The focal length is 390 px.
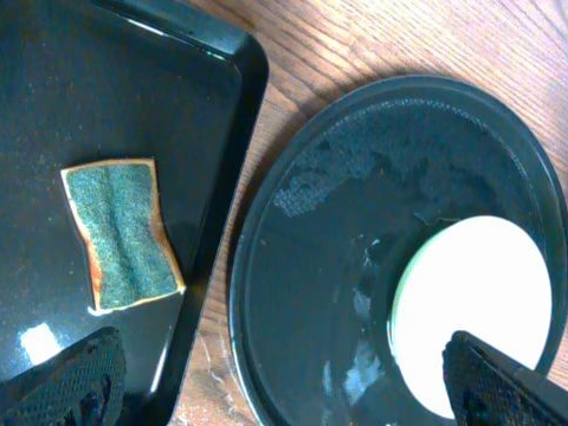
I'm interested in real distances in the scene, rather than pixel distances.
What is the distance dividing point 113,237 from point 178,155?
7.2cm

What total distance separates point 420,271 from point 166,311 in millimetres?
218

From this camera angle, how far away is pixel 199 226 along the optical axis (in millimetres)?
277

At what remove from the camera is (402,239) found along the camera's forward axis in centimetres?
34.2

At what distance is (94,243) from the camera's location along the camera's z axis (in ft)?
0.768

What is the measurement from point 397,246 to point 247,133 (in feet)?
0.551

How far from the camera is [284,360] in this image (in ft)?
0.999

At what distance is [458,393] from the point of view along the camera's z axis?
0.088 m

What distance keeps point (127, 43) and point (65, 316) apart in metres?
0.185

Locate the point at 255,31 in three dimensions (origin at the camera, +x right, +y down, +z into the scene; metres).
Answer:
(-0.022, -0.136, 0.288)

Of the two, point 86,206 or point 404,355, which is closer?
point 86,206

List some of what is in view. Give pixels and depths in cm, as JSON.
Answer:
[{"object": "plate", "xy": [483, 285], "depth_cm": 36.8}, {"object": "sponge", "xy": [122, 234], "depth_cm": 24.1}, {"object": "round tray", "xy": [376, 155], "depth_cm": 32.7}]

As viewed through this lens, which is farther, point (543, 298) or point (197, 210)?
point (543, 298)

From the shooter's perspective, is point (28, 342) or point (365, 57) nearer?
point (28, 342)

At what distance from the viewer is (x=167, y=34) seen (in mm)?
263

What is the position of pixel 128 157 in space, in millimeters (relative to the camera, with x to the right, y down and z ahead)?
(-105, -37, 258)

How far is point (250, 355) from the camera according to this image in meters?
0.292

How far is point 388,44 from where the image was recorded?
33.1cm
